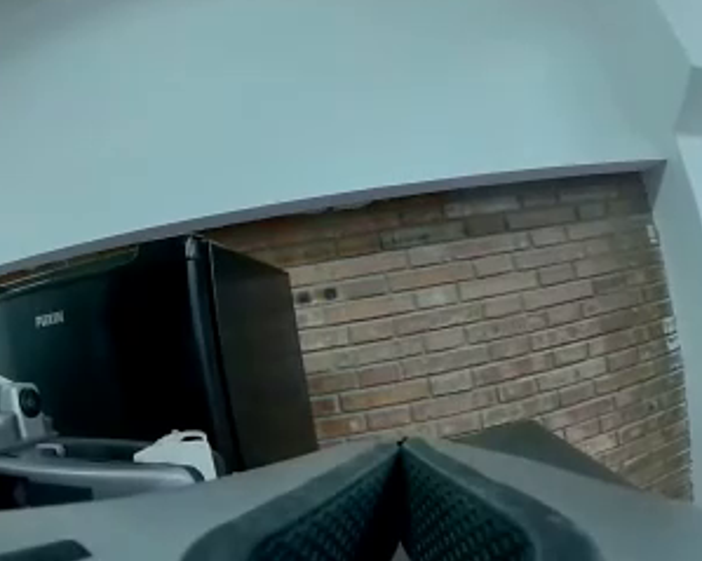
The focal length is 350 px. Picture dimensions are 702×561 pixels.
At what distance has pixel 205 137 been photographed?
0.890 m

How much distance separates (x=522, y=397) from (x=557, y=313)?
0.861 feet

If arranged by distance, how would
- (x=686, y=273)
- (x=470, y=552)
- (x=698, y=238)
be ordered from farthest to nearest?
(x=686, y=273) > (x=698, y=238) > (x=470, y=552)

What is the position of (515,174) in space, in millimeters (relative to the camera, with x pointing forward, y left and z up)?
(844, -428, 280)

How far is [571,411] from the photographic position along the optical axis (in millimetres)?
868

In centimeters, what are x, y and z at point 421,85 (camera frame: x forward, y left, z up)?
(86.2, -17.8, 52.6)

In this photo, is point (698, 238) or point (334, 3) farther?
point (334, 3)

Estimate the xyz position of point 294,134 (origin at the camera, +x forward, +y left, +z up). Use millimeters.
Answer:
(871, 151, 369)

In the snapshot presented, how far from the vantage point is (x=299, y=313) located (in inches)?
37.78

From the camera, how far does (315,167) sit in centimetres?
85.7

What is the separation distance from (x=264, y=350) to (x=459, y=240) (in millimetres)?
638

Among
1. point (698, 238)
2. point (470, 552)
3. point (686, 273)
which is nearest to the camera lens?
point (470, 552)

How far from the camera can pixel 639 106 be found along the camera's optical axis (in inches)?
31.97

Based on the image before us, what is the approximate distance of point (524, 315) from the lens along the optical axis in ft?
2.989

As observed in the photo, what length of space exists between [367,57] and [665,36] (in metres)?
0.883

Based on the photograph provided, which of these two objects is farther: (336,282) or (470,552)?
(336,282)

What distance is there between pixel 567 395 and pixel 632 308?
0.349m

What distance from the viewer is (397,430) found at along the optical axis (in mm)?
904

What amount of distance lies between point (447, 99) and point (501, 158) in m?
0.217

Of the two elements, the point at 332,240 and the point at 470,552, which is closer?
the point at 470,552

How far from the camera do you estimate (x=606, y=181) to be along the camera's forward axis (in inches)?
36.65

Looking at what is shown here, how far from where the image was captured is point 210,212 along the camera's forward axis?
0.866m

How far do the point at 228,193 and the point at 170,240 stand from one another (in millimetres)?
525
